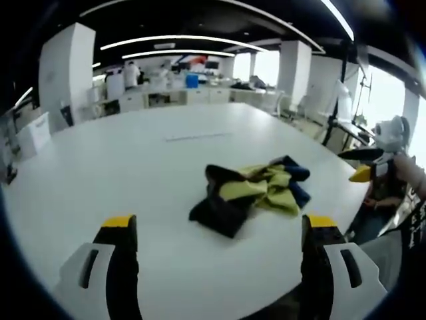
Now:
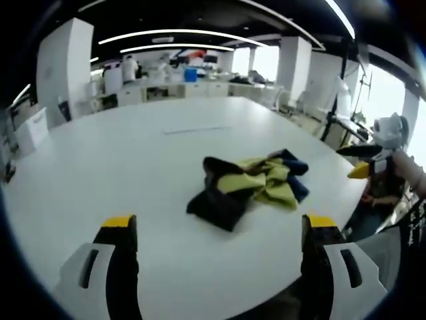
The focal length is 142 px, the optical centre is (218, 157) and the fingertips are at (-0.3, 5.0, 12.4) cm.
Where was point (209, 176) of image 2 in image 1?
[211, 184]
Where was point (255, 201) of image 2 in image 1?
[257, 208]
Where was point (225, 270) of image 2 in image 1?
[227, 275]
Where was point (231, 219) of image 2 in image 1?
[233, 226]
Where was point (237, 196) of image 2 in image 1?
[239, 203]
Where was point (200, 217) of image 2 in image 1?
[202, 224]
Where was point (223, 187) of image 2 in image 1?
[225, 194]
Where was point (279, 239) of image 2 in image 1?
[280, 244]
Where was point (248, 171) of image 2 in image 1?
[250, 178]
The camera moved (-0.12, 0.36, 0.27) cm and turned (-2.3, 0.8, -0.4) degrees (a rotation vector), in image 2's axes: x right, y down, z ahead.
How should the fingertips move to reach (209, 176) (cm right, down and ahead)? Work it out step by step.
Match in image 1: (211, 184)
Lens distortion: small
Without the rotation = (211, 184) rotated by (2.3, -0.8, 0.4) degrees = (209, 178)
Parallax in y = 178 - 176 = 2 px, too small to triangulate
Depth ≈ 25.6 cm
Right of the camera = (x - centre x) · depth / focal length = (209 - 218) · 25.6 / 142 = -1.6 cm
Down from the camera = (y - centre y) · depth / focal length = (176 - 157) · 25.6 / 142 = 3.4 cm
Offset = (right, down, depth) - fingertips = (-1.6, 3.4, 25.6) - (-0.3, 5.0, 12.4) = (-1.3, -1.6, 13.2) cm
Between the fingers? no
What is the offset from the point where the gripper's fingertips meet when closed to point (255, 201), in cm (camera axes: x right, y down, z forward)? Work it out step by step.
Match in image 1: (257, 208)
Lens distortion: small
Without the rotation = (257, 208) rotated by (2.3, -0.8, 0.4) degrees = (254, 202)
Parallax in x = 254 - 255 = -1 px, too small to triangulate
Depth ≈ 28.9 cm
Right of the camera ≈ 8.2 cm
Down from the camera ≈ 9.6 cm
Offset = (right, down, depth) - fingertips = (8.2, 9.6, 28.9) - (-0.3, 5.0, 12.4) = (8.5, 4.6, 16.5) cm
Between the fingers? no
